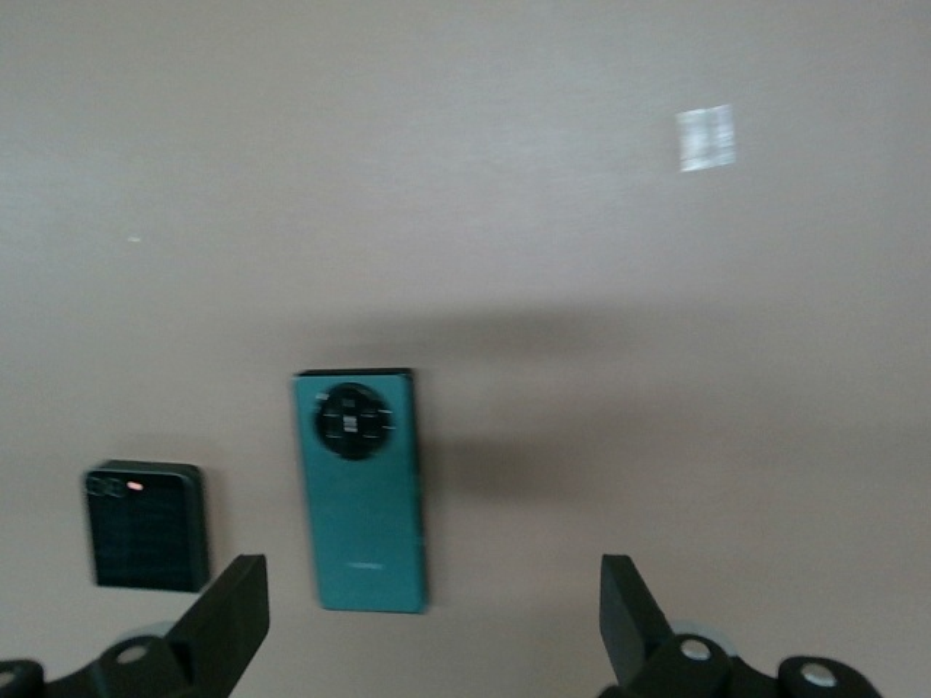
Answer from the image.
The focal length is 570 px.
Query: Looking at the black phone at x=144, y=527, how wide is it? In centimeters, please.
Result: 7.4 cm
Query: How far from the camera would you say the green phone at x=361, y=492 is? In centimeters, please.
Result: 33.5 cm
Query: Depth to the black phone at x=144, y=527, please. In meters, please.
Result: 0.353 m
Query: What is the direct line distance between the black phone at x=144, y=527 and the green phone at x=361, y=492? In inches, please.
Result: 5.7 in
